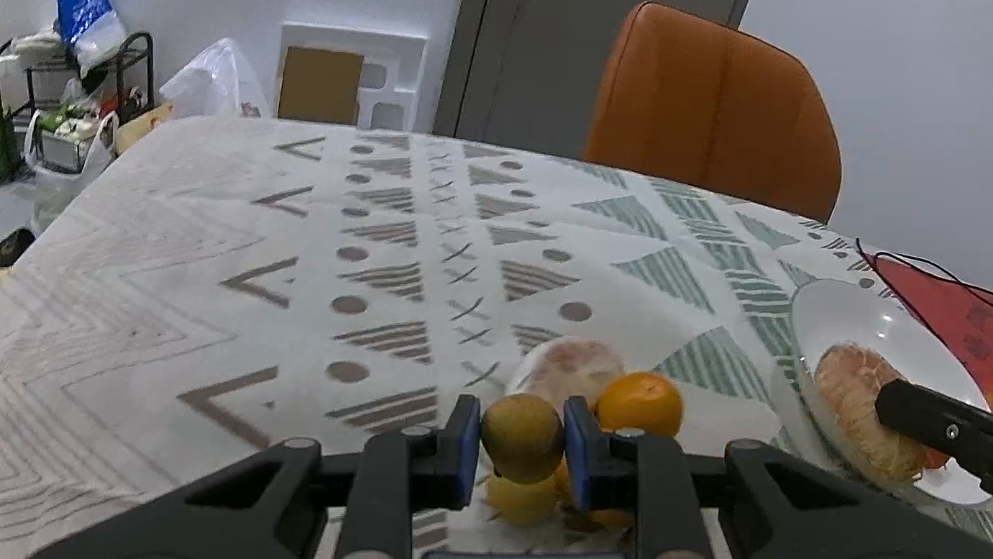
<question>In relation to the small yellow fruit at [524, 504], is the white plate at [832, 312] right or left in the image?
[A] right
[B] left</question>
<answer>[A] right</answer>
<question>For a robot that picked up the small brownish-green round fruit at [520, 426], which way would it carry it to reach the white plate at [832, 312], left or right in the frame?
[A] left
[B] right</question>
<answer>[B] right</answer>
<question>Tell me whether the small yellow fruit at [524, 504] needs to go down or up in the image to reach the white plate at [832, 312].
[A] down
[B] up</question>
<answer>[B] up</answer>
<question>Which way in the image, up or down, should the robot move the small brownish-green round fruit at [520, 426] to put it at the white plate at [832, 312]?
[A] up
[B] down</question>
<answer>[A] up</answer>
